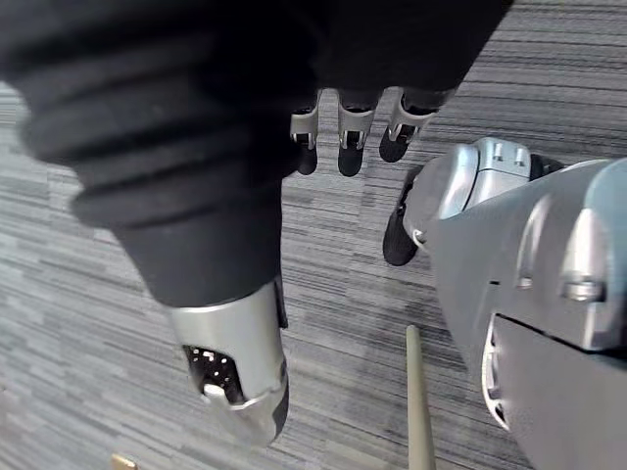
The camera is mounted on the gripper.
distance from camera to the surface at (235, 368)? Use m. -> Approximately 0.063 m.
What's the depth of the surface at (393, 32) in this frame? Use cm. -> Approximately 6.3 cm.
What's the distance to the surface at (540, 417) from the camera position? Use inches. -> Approximately 3.9 in.
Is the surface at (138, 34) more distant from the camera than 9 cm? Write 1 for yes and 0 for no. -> 0
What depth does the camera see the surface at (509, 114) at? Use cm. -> Approximately 48.4 cm.
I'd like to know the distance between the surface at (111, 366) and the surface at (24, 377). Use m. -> Approximately 0.482 m.
